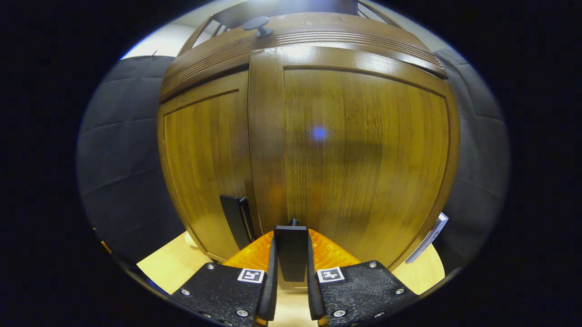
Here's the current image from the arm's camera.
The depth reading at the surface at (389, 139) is 12.0 cm.
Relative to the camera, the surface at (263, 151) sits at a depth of 14.3 cm.
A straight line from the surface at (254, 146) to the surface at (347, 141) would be 9.2 cm long.
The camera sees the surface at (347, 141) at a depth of 13.1 cm.
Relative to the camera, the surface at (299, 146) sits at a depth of 14.1 cm.
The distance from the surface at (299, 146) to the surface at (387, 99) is 10.9 cm.
